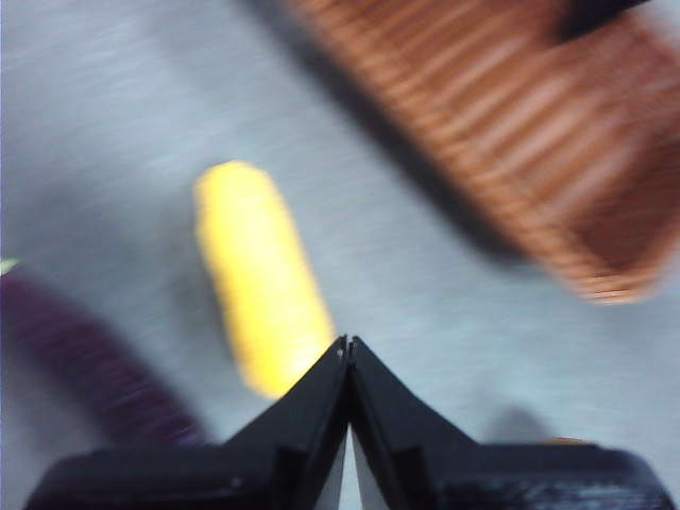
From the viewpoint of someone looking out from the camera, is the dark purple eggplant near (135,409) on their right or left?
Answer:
left
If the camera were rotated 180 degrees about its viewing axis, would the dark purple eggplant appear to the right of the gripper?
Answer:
yes
